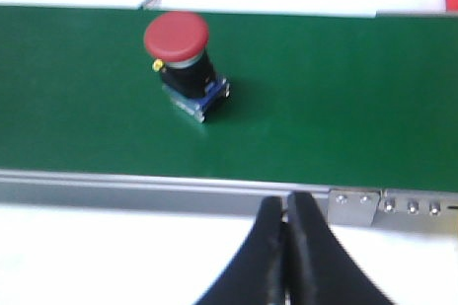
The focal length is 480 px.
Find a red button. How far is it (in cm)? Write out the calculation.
Location: (177, 37)
Edges: (144, 37), (207, 37)
Apparent size = 207 - 144 = 63 px
Real size ≈ 3.7 cm
Depth = focal length × real size / apparent size = 480 × 3.7 / 63 = 28.2 cm
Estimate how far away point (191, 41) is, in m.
0.284
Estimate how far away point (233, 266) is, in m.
0.082
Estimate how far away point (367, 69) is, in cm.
36.0
